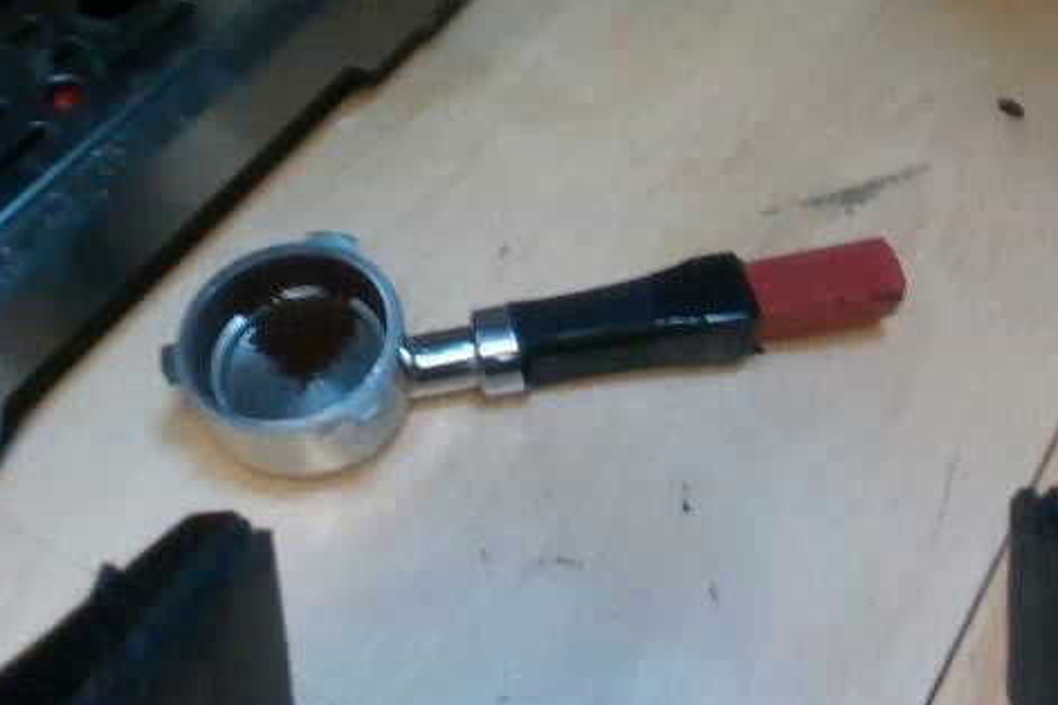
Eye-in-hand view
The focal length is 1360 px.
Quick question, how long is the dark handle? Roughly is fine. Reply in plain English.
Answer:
Estimated 0.07 metres.
